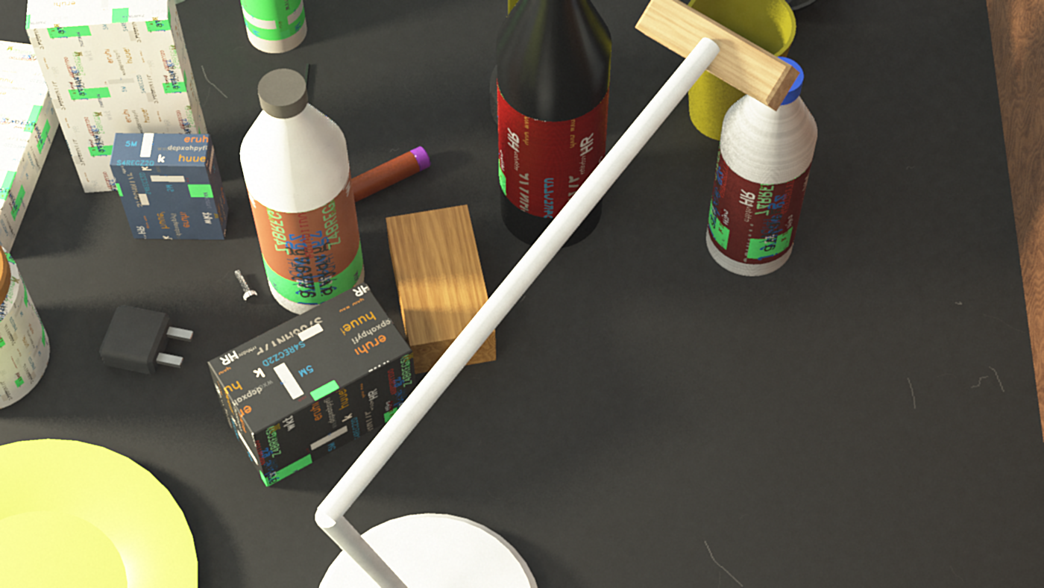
real distance the box at column 113, row 75 to pixel column 109, row 461: 0.3 m.
range to the bottle at column 301, row 196: 1.1 m.
the box at column 113, row 75 z distance from camera: 1.2 m.
